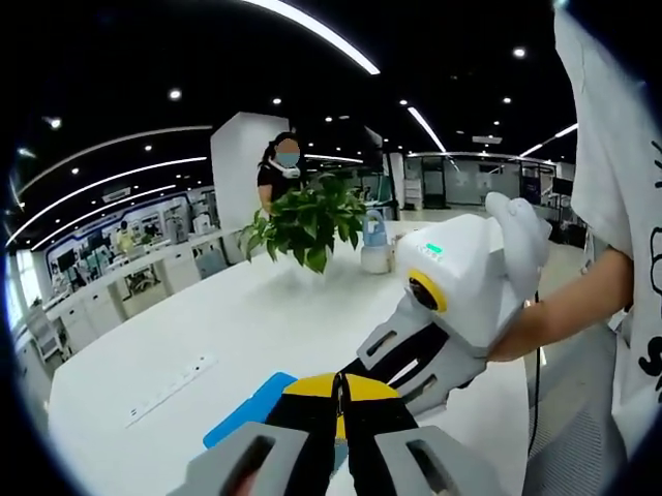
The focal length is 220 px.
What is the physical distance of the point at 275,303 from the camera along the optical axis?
0.62 m

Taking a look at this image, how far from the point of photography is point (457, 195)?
5121mm

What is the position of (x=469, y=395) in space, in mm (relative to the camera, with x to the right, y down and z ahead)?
(198, 201, 252)

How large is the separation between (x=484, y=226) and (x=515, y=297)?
4.0 cm

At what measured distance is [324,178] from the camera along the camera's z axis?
638mm

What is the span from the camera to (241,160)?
2596mm

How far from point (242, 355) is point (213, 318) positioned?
22.8 cm

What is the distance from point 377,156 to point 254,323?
210.2 cm

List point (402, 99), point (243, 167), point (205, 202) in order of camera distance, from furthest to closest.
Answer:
1. point (205, 202)
2. point (402, 99)
3. point (243, 167)

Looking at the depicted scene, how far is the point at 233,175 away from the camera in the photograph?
2769mm

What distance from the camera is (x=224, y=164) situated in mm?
2774

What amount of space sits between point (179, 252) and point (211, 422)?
2491 millimetres

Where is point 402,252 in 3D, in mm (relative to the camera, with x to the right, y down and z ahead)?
(33, -7, 114)

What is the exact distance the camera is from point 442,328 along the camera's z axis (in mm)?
130

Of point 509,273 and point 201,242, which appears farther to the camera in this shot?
point 201,242

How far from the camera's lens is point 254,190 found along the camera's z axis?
2744 mm

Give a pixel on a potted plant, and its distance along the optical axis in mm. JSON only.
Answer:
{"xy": [304, 222], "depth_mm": 556}

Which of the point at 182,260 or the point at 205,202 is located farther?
the point at 205,202
